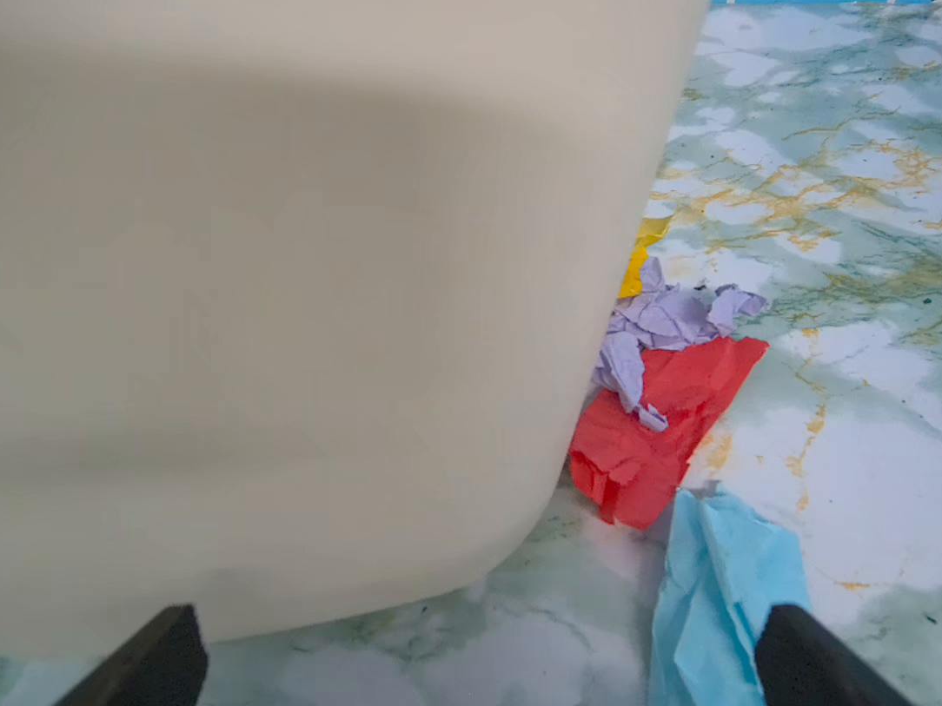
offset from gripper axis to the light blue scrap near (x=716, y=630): right 63 millimetres / down 52 millimetres
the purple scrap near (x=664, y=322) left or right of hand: right
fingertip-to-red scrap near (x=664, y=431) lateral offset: right 64 millimetres
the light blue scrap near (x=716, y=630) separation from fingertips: 90 millimetres
